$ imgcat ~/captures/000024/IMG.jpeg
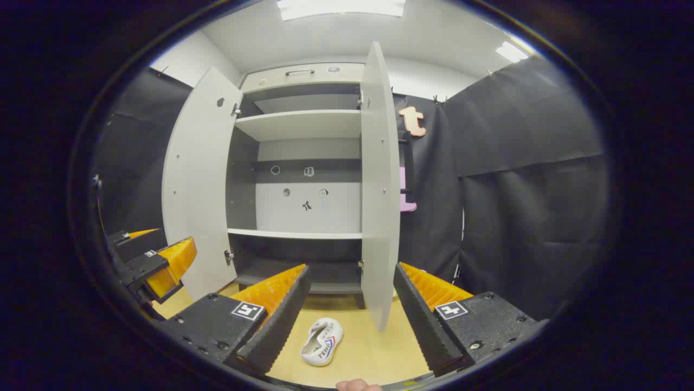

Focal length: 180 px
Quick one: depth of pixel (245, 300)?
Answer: 7.6cm
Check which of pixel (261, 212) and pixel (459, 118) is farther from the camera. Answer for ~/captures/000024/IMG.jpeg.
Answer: Pixel (459, 118)
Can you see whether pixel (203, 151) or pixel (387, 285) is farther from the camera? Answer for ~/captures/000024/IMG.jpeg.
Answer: Pixel (203, 151)
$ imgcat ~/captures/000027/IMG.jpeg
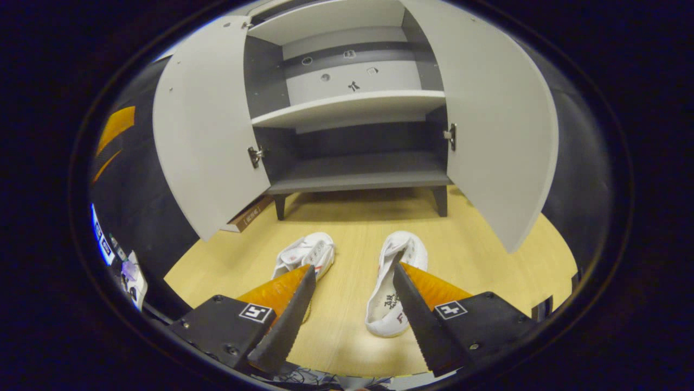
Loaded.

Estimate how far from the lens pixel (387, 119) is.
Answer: 51.7cm
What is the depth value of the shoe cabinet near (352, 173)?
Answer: 43.8cm
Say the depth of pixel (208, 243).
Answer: 43.8cm
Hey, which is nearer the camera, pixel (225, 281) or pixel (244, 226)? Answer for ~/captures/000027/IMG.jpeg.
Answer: Pixel (225, 281)
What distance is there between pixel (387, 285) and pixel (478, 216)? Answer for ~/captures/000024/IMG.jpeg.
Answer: 102.8cm
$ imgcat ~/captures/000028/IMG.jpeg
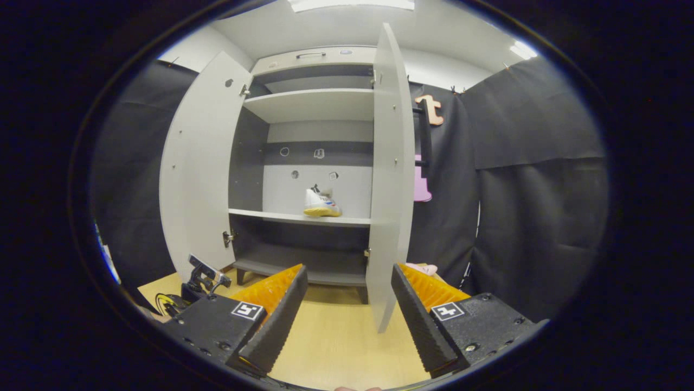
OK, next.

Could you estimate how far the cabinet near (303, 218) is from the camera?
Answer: 45.4cm
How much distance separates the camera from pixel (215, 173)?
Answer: 40.1cm
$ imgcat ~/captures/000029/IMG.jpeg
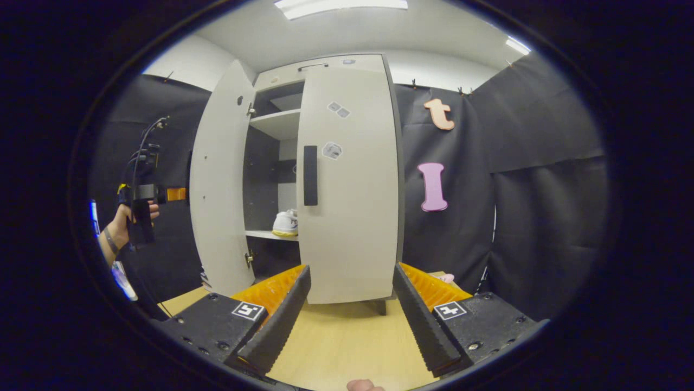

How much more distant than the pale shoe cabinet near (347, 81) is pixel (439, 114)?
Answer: 50.1cm
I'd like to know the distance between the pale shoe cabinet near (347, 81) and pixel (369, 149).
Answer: 26.4cm
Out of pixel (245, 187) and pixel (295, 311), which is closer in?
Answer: Pixel (295, 311)
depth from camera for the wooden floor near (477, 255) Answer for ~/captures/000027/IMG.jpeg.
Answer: 27.3cm
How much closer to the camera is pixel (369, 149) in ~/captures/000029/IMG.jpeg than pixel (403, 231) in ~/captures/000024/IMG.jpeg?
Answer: 61.9cm
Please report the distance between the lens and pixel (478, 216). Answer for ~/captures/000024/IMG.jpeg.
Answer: 90.1cm
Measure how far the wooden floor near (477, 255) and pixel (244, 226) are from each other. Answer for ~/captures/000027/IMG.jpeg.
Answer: 64.2cm
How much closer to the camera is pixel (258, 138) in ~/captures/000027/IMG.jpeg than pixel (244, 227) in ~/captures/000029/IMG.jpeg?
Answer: 11.0cm
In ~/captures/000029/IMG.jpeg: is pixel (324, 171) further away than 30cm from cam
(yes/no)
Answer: Yes
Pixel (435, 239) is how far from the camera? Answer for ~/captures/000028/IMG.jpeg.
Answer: 97.5cm
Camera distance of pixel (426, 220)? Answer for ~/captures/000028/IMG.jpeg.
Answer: 96.8cm
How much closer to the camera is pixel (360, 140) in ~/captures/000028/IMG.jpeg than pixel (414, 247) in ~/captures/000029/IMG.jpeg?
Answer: 20.9cm
